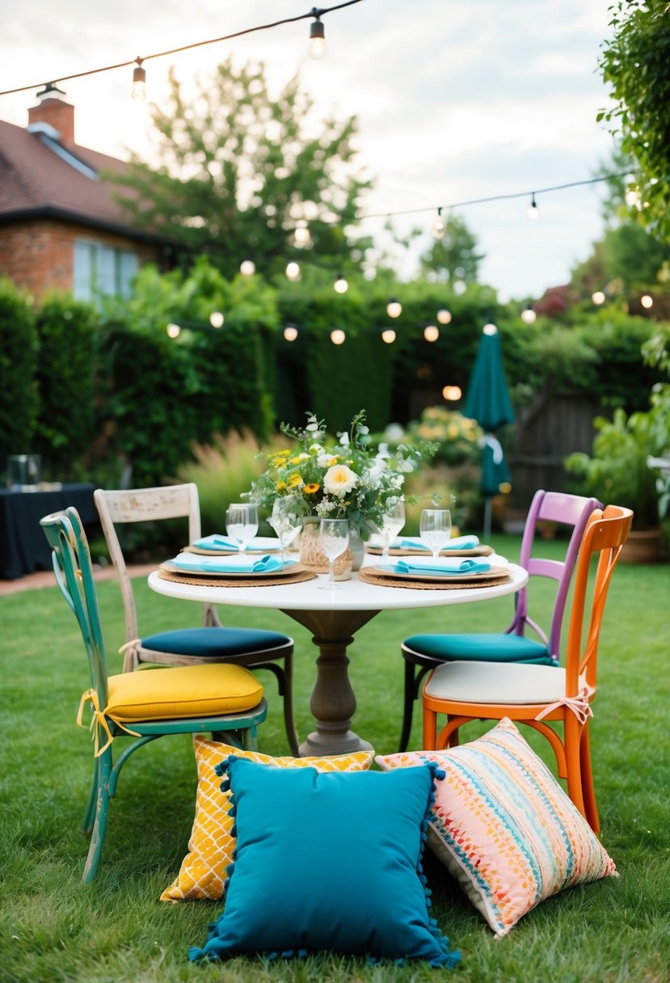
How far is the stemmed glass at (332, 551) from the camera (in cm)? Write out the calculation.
Edge pixels: (333, 519), (333, 587)
Real size ≈ 19.8 cm
Apparent size = 587 − 519 = 68 px
Focal length ≈ 920 px
Depth = focal length × real size ÷ apparent size = 920 × 19.8 ÷ 68 = 267.9 cm
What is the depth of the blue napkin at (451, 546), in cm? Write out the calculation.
Edge pixels: (391, 544), (479, 542)
Real size ≈ 31.9 cm
Apparent size = √((479 − 391)² + (544 − 542)²) = 88 px
Depth = focal length × real size ÷ apparent size = 920 × 31.9 ÷ 88 = 333.5 cm
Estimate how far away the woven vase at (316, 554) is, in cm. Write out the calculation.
Edge pixels: (317, 517), (317, 573)
Real size ≈ 18.9 cm
Apparent size = 573 − 517 = 56 px
Depth = focal length × real size ÷ apparent size = 920 × 18.9 ÷ 56 = 310.5 cm
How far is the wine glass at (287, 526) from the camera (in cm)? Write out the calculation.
Edge pixels: (292, 496), (283, 556)
Real size ≈ 19.8 cm
Apparent size = √((292 − 283)² + (556 − 496)²) = 61 px
Depth = focal length × real size ÷ apparent size = 920 × 19.8 ÷ 61 = 298.6 cm
